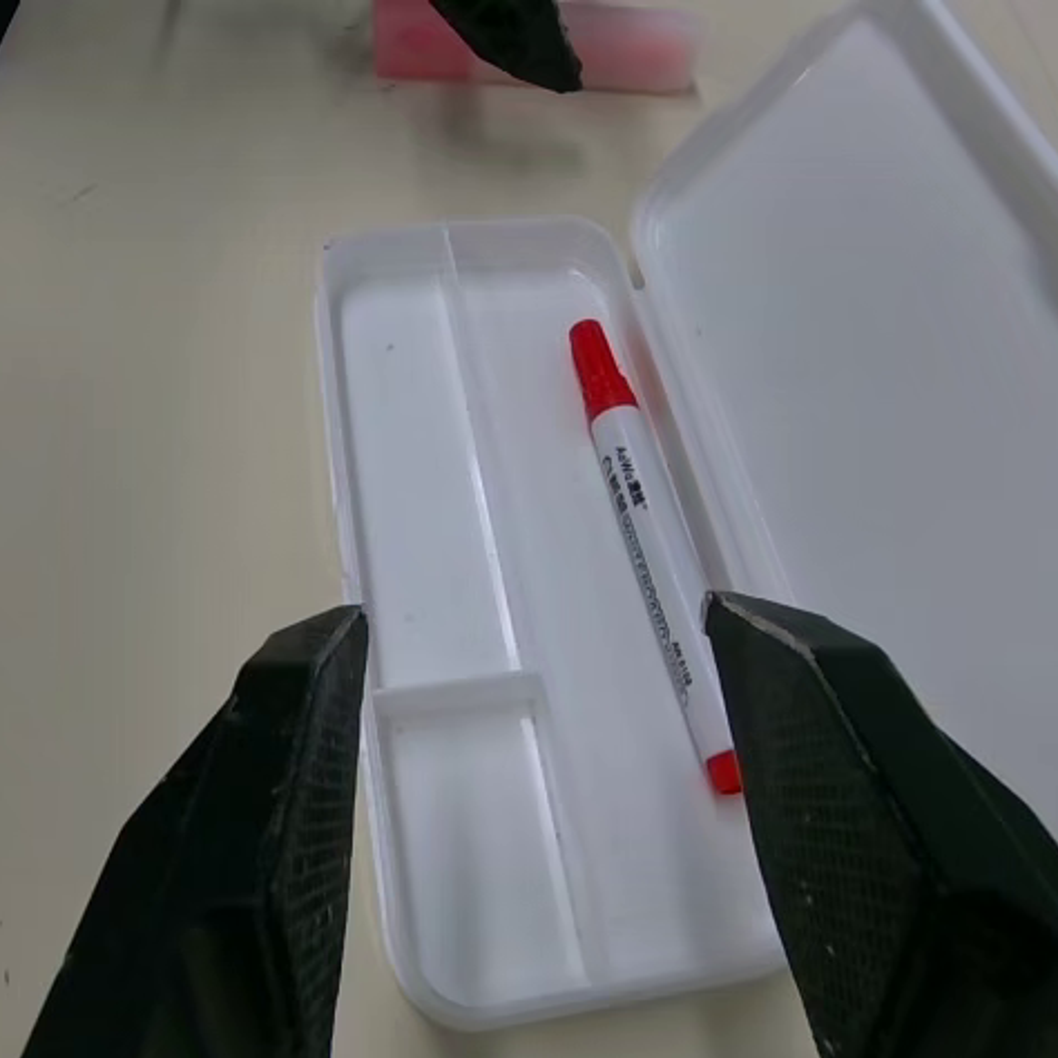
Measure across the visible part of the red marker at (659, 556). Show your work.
Physical size ≈ 1.5 cm
Endpoints: (632, 566), (691, 546)
Apparent size = sqrt((691 - 632)^2 + (566 - 546)^2) = 62 px
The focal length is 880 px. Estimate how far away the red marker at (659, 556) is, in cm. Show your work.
Distance from the camera = focal length * physical size / apparent size = 880 * 1.5 / 62 = 21.3 cm
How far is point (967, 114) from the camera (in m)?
0.18
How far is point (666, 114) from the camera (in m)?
0.29
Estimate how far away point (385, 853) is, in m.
0.18
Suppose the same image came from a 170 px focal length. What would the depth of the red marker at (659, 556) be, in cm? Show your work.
Distance from the camera = focal length * physical size / apparent size = 170 * 1.5 / 62 = 4.1 cm
